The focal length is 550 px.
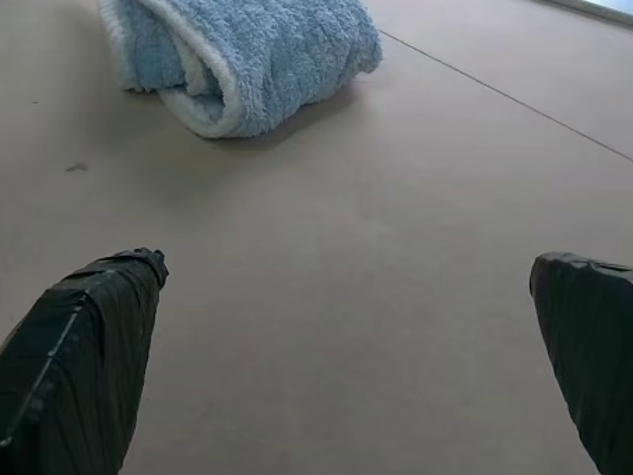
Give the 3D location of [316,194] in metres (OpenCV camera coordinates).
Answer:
(0.000, -0.018, 0.230)

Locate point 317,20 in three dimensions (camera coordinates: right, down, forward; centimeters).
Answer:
(0.1, -10.7, 26.7)

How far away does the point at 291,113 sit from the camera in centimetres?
26.1

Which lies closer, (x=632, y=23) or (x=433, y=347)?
(x=433, y=347)

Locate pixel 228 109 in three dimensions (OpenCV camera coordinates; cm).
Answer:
(-3.8, -5.5, 23.5)

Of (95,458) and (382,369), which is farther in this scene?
(382,369)

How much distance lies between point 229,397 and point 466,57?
257 millimetres

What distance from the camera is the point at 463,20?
0.365 meters

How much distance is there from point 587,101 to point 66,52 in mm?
291

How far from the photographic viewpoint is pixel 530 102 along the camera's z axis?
1.012 ft

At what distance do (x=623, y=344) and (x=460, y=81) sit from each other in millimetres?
258

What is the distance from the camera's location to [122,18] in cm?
25.9

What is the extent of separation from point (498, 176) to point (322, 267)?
10.6cm

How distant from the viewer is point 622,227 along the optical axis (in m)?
0.250

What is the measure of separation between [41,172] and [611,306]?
8.43 inches

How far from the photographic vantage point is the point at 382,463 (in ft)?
0.507

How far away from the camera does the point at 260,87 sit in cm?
24.1

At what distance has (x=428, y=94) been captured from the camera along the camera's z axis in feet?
0.967

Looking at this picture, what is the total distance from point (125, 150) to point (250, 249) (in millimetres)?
77

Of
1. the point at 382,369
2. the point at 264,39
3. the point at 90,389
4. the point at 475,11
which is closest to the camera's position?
the point at 90,389

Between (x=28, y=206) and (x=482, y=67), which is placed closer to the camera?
(x=28, y=206)

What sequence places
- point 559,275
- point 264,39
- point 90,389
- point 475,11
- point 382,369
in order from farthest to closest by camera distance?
point 475,11, point 264,39, point 382,369, point 559,275, point 90,389

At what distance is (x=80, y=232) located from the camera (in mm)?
202
